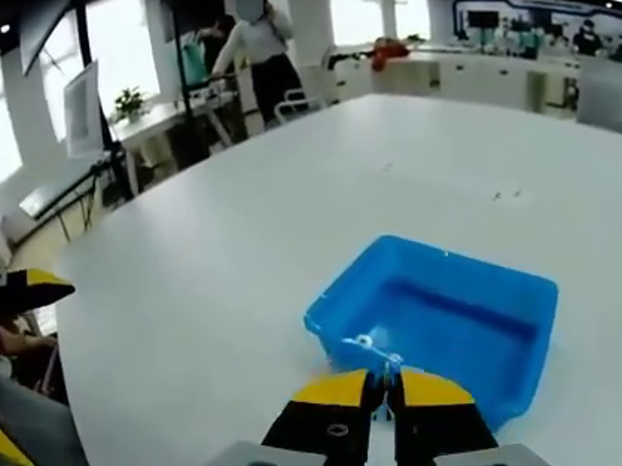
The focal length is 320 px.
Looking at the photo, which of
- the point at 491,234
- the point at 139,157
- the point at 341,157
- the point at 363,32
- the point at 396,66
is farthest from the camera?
the point at 363,32

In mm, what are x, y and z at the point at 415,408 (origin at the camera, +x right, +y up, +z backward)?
(26, -49, -74)

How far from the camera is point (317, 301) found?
24.1 centimetres

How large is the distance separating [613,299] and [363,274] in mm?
263

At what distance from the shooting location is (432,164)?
0.52m

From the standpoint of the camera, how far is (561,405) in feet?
0.50

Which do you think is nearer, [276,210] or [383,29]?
[276,210]

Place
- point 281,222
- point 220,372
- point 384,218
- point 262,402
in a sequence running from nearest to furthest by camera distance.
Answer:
point 262,402 < point 220,372 < point 384,218 < point 281,222

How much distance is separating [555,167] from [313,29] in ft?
12.58

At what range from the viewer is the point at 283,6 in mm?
3012

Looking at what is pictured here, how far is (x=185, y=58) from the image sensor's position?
1521mm

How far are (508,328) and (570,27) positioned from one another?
578.7 centimetres

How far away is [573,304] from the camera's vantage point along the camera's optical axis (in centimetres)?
21.9

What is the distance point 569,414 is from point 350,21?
5787 millimetres

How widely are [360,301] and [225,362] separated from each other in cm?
14.0

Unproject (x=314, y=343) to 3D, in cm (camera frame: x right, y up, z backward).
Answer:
(0.0, -9.8, -27.0)

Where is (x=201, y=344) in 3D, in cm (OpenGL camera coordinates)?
(-11.5, -11.1, -29.2)

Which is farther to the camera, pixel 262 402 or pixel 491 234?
pixel 491 234

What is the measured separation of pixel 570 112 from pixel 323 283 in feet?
14.30

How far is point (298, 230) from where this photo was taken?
1.397 ft

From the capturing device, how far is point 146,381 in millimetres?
261

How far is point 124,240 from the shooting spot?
51.2 cm
